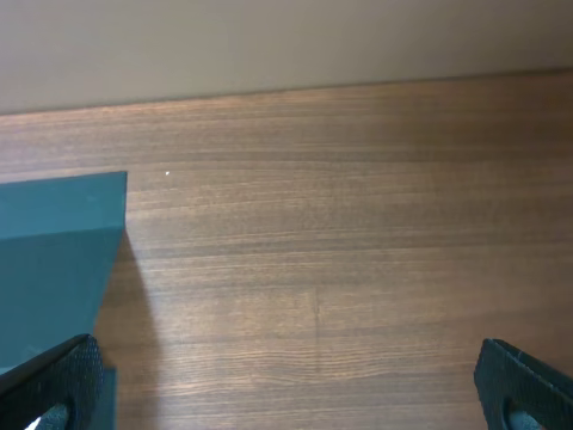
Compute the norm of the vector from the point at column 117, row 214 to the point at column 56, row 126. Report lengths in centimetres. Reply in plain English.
Straight line: 17.1 cm.
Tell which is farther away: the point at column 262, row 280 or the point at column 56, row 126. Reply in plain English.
The point at column 56, row 126 is farther.
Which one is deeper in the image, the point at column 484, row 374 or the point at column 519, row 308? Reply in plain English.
The point at column 519, row 308 sits farther back.
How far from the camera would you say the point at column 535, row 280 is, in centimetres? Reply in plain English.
Somewhere near 45.5 cm.
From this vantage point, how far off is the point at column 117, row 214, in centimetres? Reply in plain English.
I'd estimate 48.7 cm.
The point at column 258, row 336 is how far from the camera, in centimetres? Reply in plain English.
Depth: 43.2 cm.
